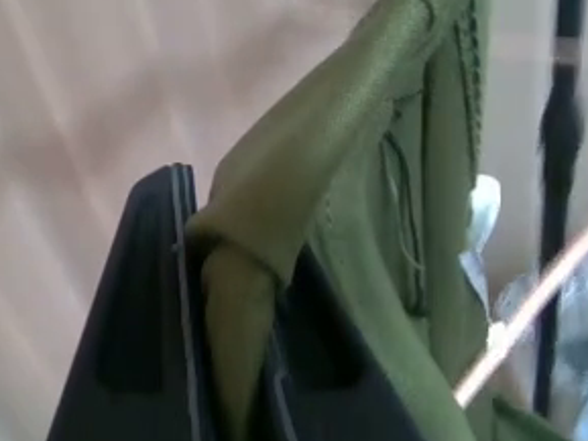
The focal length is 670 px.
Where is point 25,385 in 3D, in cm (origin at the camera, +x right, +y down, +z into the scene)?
(-31.5, 19.6, 73.2)

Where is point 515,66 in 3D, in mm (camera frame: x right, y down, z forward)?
(283, -204, 941)

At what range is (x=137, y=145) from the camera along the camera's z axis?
0.66 meters

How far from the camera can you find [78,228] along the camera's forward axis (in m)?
0.66

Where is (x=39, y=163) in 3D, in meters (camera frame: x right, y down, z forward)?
(-0.245, -0.056, 0.602)

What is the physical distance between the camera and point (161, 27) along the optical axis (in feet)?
2.03

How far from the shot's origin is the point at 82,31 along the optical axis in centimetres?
56.7

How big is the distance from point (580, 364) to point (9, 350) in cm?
76.3

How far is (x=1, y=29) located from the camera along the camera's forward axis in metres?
0.52

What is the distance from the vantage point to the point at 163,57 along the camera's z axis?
635 mm

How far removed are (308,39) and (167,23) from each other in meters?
0.17

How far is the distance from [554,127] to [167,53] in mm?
348

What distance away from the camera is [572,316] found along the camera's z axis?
945 millimetres

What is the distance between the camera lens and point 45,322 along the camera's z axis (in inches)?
27.24

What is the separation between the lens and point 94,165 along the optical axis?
64.4cm
